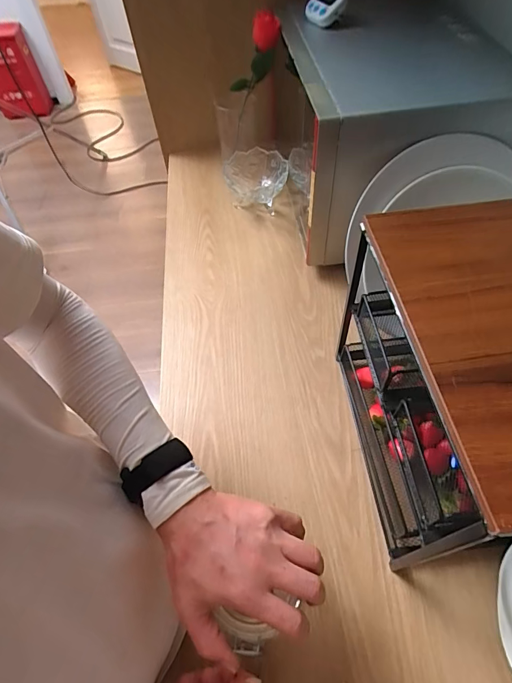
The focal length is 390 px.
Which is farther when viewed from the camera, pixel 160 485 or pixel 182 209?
pixel 182 209

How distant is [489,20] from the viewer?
1.296ft

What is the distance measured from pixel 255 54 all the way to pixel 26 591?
0.764 m

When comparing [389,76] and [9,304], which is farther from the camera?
[389,76]

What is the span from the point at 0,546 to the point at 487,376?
13.04 inches

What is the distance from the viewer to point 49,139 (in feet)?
6.480

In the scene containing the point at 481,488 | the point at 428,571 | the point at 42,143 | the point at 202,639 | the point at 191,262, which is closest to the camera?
the point at 481,488

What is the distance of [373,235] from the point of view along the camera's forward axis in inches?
14.81

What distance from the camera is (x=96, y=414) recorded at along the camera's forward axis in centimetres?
36.0

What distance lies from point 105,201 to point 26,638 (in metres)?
2.134

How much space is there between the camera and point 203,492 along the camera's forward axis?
0.350 meters

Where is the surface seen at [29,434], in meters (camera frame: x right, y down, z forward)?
(-0.145, 0.059, 0.251)

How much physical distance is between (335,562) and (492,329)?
320 mm

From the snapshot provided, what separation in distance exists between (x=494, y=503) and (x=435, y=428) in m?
0.273

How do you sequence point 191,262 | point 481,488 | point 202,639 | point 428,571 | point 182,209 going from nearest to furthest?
point 481,488 → point 202,639 → point 428,571 → point 191,262 → point 182,209

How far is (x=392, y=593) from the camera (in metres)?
0.439

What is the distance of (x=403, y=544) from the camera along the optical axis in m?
0.451

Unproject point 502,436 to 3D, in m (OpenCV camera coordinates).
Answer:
(0.167, 0.065, 0.265)

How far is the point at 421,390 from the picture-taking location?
414mm

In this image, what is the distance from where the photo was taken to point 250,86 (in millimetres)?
705

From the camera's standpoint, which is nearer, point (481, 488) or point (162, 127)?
point (481, 488)

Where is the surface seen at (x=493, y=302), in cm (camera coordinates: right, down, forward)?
(20.0, -3.3, 33.0)

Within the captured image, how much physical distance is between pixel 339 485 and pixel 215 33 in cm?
73.3
